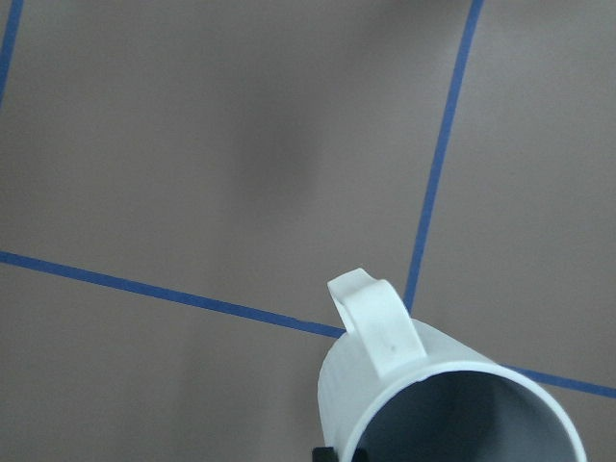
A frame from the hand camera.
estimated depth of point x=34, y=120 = 39 centimetres
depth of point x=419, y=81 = 42 centimetres
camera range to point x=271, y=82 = 41 centimetres
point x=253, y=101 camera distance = 41 centimetres
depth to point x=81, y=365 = 40 centimetres
